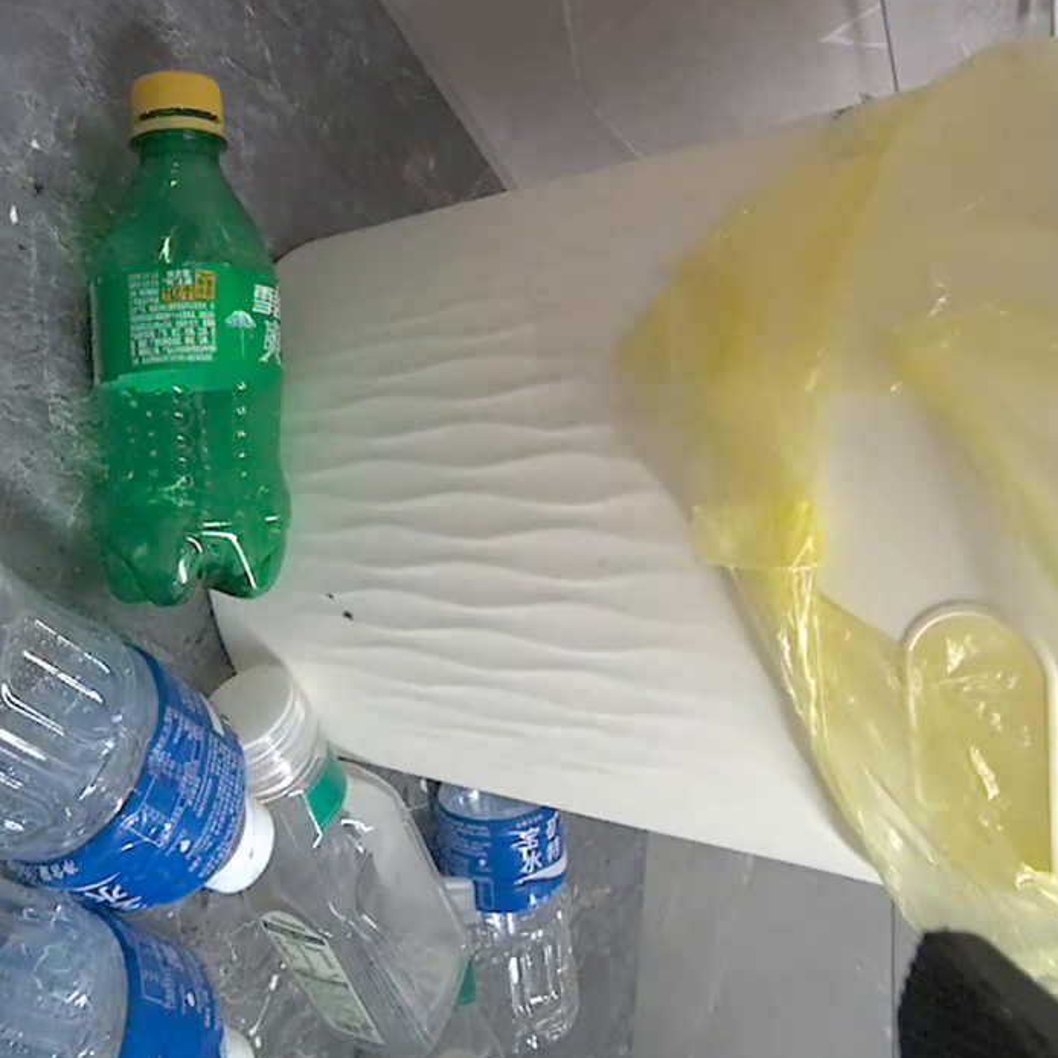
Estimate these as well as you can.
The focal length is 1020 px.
### Is a finger opening of 40 mm wide enough for the green bottle at (186, 301)? Yes or no?
No.

### The green bottle at (186, 301) needs to end up where the blue label at (156, 854) is; how far left/right, up/down and forward/back should it go by the camera's axes? [millimetres] Positive means right and up and forward.
[-2, -146, -32]

### Which way in the image, up or down, should the robot move the green bottle at (186, 301) to put it at the yellow cap at (176, 98)?
up

